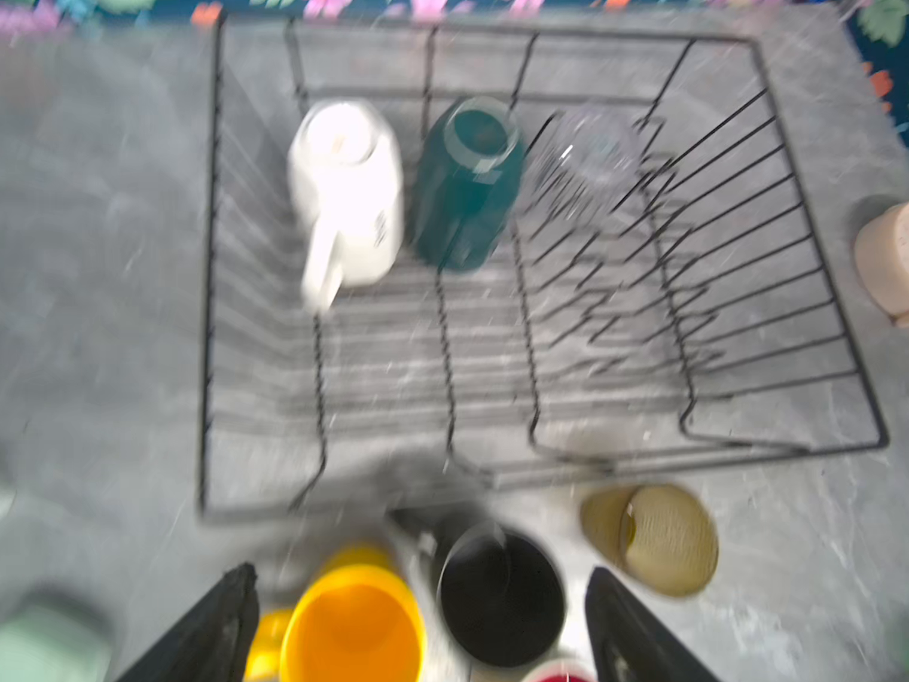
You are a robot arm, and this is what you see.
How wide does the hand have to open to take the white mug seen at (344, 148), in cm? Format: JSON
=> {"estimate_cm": 7.3}
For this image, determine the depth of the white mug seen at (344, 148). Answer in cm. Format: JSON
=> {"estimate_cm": 24.7}
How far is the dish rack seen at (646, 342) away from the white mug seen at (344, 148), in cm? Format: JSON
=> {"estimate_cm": 32.1}
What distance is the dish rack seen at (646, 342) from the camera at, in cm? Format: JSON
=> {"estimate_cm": 39.0}
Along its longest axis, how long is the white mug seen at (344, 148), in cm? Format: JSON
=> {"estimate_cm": 13.2}
